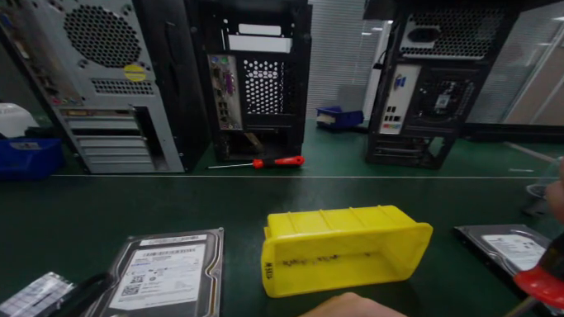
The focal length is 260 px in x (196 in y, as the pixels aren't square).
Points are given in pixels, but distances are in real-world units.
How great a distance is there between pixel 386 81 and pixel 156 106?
39.9cm

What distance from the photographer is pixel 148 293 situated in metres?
0.202

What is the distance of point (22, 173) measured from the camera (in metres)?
0.504

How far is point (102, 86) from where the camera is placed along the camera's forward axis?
434 millimetres

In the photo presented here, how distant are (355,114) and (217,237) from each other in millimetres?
747

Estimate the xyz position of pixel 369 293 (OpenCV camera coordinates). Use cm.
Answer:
(8.4, 17.0, 21.5)

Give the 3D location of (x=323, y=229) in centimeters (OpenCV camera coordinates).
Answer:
(3.6, 8.2, 21.0)

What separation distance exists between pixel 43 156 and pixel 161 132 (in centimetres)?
22.4

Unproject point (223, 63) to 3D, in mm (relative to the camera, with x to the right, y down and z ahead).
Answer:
(-92, -202, 479)

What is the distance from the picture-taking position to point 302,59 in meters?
0.477

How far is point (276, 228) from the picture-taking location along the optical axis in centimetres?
21.6

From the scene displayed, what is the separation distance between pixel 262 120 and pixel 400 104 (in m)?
0.270

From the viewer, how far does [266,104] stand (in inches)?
20.30

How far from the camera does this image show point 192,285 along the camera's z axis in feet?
0.684

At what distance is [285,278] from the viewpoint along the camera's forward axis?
9.19 inches

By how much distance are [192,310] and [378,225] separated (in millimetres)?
177

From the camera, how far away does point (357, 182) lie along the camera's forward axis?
533 millimetres
